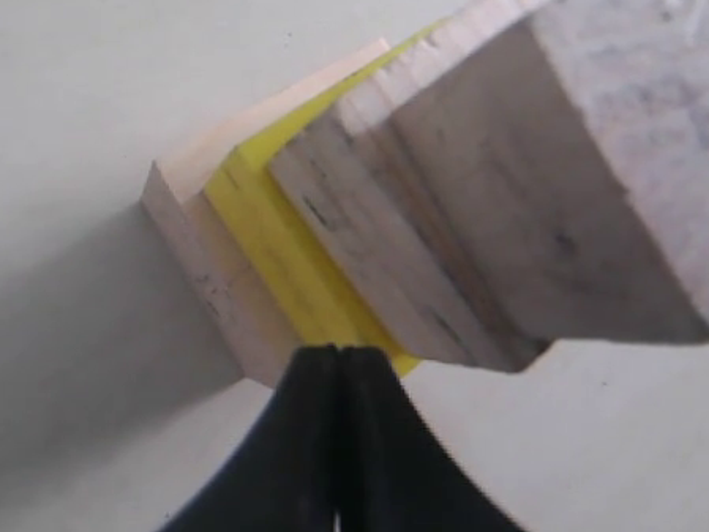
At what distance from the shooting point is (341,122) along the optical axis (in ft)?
0.371

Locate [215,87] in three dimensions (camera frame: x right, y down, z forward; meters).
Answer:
(-0.053, -0.068, 0.293)

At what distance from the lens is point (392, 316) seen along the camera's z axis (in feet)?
0.485

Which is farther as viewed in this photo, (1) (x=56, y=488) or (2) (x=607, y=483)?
(2) (x=607, y=483)

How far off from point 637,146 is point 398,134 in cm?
4.3

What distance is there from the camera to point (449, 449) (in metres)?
0.316

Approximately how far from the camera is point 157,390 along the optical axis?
0.281 meters

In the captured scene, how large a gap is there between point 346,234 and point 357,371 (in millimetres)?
38

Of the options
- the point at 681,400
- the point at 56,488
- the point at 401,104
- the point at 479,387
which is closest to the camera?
the point at 401,104

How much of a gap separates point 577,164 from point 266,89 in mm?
232

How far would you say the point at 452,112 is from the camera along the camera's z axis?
98mm

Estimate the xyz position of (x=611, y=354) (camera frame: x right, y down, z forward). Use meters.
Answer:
(0.110, 0.037, 0.342)

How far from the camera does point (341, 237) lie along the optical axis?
0.473 feet

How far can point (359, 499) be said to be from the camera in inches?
3.40

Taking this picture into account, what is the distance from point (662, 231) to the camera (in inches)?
3.11

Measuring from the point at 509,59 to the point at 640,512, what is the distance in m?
0.306

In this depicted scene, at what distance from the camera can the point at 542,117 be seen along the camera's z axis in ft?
0.271

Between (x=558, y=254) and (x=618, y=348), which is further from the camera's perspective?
(x=618, y=348)

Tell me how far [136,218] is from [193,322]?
43 millimetres

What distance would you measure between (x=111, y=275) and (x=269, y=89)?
0.304 ft

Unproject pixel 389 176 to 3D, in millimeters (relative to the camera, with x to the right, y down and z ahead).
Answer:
(5, -13, 114)

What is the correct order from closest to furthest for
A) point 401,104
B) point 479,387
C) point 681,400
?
point 401,104 < point 479,387 < point 681,400

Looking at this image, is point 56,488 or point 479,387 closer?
point 56,488
